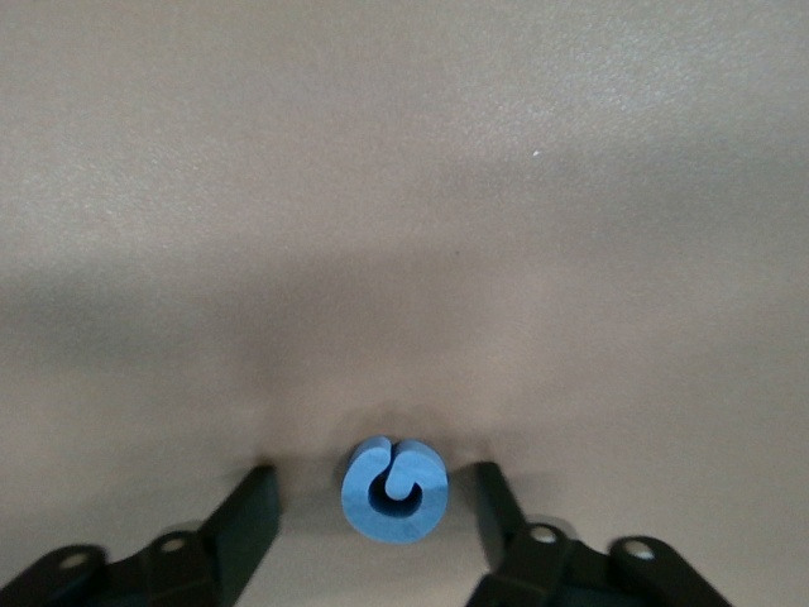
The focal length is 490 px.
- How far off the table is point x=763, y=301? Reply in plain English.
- It's 0 mm up.
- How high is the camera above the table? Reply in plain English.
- It's 138 mm up.
